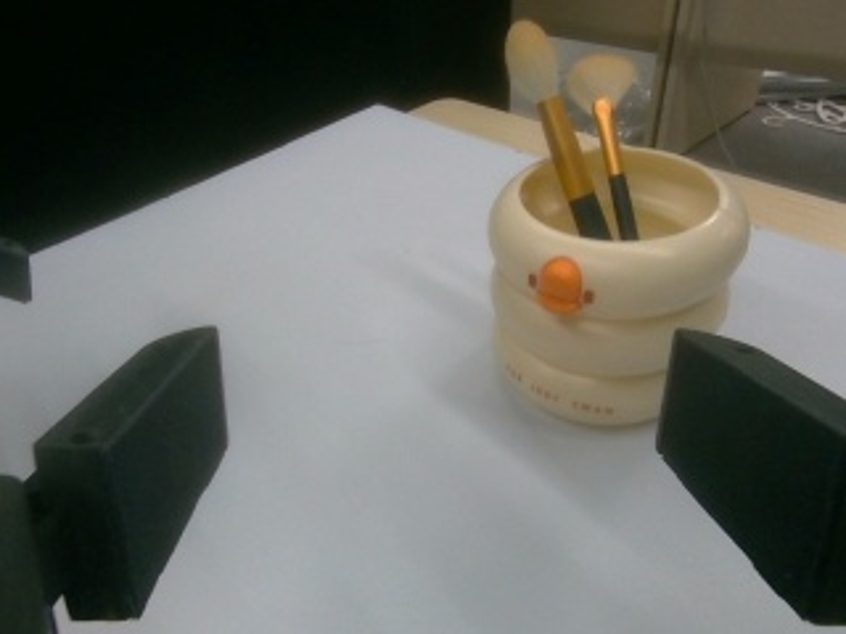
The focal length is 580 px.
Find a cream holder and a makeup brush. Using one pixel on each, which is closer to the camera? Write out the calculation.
Cream holder: pixel (596, 297), depth ≈ 21.1 cm
Makeup brush: pixel (530, 56), depth ≈ 24.4 cm
Compare the depths: 21.1 < 24.4
Closer: cream holder
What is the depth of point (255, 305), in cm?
37.4
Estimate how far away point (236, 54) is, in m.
0.820
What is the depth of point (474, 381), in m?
0.299
